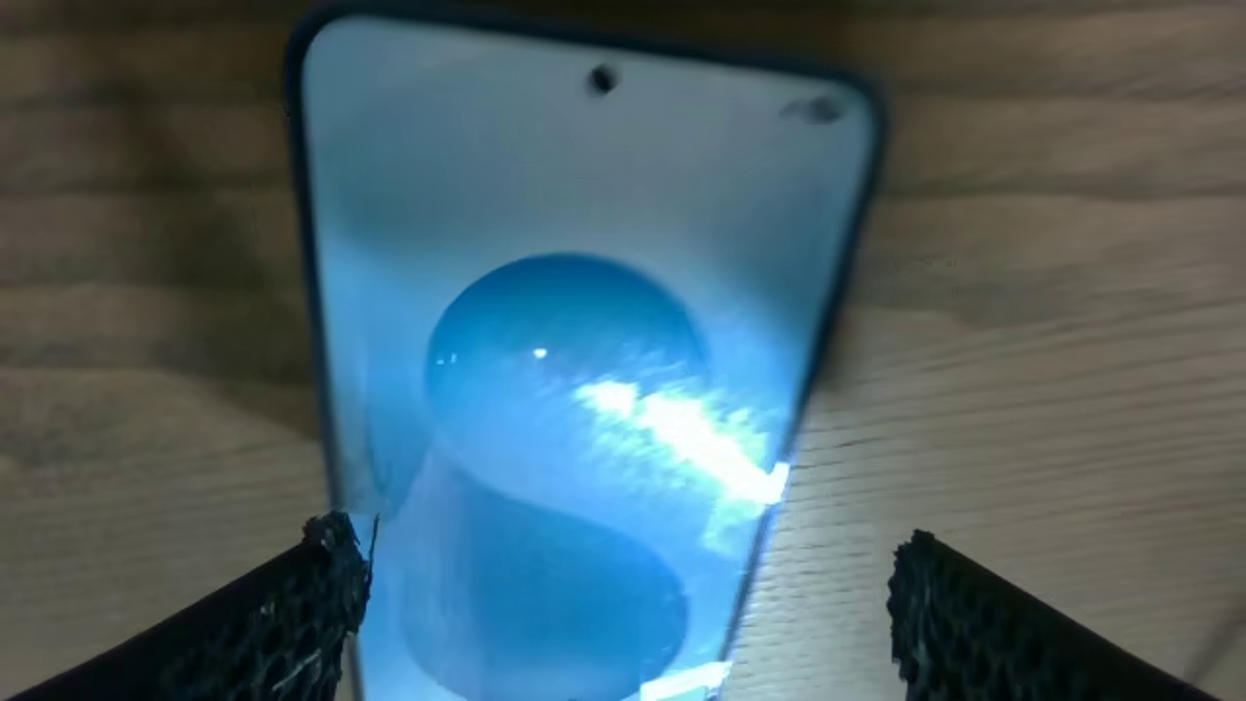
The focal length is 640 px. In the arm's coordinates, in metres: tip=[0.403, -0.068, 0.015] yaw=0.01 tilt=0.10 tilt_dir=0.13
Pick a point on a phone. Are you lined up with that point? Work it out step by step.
Phone: pixel (581, 193)
Going straight down, the gripper lands at: (614, 513)
Offset right in the image ~ -0.004 m
Offset up in the image ~ 0.054 m
Image right, in the arm's axes = (cos(yaw), sin(yaw)) = (cos(0.01), sin(0.01)) = (1.000, 0.010)
Image up, in the arm's axes = (-sin(yaw), cos(yaw)) = (-0.010, 1.000)
Move = offset right * image right + offset up * image up = -0.004 * (1.000, 0.010) + 0.054 * (-0.010, 1.000) = (-0.005, 0.054) m
Goal = tip + move = (0.403, -0.068) + (-0.005, 0.054) = (0.398, -0.014) m
Length of the move = sqrt((-0.005)**2 + 0.054**2) = 0.054 m
Lined up (within 0.02 m)? 0.054 >= 0.02, so no
